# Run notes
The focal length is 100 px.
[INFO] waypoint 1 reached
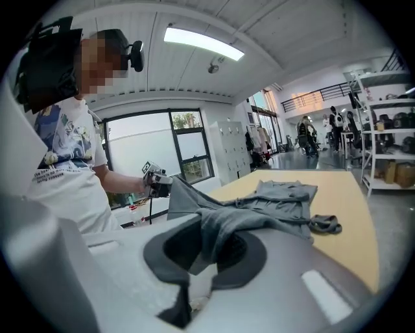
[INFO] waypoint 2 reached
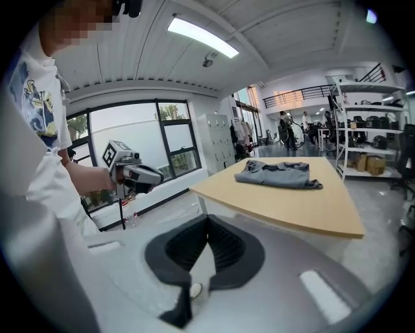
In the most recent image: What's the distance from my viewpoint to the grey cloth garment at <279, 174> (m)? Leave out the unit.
0.60

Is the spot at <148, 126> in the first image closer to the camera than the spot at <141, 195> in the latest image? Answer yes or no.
no

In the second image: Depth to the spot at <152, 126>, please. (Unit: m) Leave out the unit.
2.17

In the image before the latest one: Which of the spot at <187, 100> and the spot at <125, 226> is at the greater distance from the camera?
spot at <187, 100>

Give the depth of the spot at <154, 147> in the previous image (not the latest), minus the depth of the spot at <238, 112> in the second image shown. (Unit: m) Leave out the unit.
-2.35

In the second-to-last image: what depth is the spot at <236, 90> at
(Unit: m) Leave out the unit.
2.59

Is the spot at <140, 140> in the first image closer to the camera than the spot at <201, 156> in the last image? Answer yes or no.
yes

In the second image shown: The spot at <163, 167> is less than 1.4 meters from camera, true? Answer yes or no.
no

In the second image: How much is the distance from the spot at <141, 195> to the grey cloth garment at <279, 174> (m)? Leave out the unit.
2.41

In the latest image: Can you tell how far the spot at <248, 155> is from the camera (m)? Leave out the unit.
3.87

